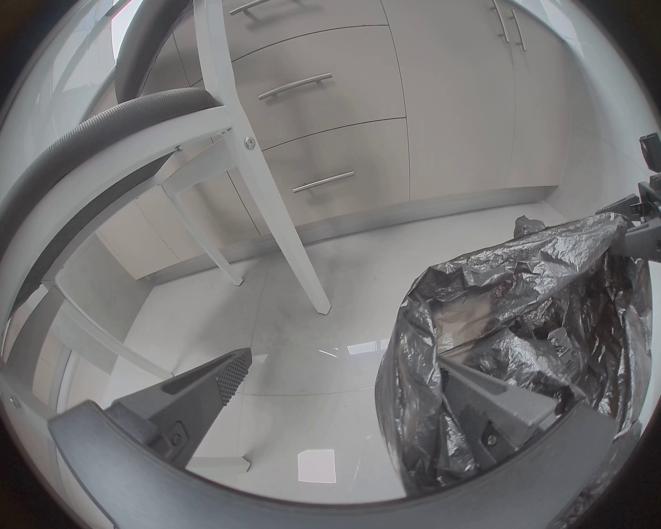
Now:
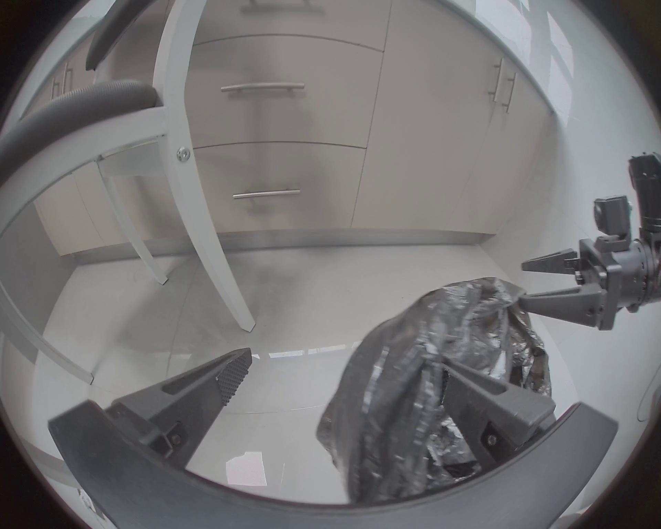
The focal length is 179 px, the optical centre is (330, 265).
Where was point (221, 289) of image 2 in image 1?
[297, 269]
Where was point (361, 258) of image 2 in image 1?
[426, 232]
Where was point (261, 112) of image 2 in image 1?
[299, 109]
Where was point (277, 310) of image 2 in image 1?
[351, 291]
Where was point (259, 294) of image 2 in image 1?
[331, 280]
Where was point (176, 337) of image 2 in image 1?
[255, 328]
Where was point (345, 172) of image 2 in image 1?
[392, 145]
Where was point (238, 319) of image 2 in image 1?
[314, 302]
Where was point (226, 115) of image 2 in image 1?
[268, 120]
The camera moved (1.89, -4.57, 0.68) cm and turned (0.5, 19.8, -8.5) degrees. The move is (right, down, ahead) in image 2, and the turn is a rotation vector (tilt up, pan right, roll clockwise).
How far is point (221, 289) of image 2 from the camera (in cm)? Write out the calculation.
Same point in image 1: (297, 269)
Lens distortion: too large to triangulate
Depth by eye ≈ 26.2 cm
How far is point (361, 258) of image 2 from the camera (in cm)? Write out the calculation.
Same point in image 1: (426, 232)
Lens distortion: too large to triangulate
Depth by eye ≈ 59.5 cm
